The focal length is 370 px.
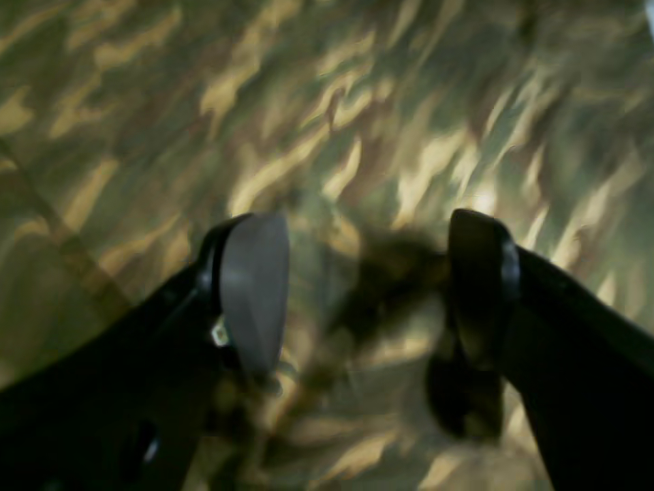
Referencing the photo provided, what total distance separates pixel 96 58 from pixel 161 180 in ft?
0.275

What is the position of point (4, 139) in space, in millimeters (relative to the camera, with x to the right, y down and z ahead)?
(-157, -52, 197)

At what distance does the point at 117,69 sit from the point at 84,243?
3.97 inches

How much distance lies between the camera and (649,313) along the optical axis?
187 millimetres

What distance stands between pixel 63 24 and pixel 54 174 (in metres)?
0.096

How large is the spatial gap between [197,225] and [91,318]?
61 mm

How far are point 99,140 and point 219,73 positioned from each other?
2.91 inches

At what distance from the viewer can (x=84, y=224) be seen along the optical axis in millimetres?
189

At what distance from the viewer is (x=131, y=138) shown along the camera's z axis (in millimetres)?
204

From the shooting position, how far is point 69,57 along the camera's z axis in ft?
0.709

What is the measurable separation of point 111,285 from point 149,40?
0.467 ft

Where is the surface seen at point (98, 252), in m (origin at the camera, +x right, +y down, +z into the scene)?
(-0.106, 0.003, 0.186)

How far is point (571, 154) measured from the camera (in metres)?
0.217

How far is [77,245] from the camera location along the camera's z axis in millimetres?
185

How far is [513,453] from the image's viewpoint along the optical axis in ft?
0.543

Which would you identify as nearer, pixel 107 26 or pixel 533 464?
pixel 533 464

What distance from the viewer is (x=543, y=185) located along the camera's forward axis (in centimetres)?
21.2

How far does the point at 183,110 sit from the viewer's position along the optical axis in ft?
0.697

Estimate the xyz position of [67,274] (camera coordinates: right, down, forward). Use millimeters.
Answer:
(-117, 13, 181)
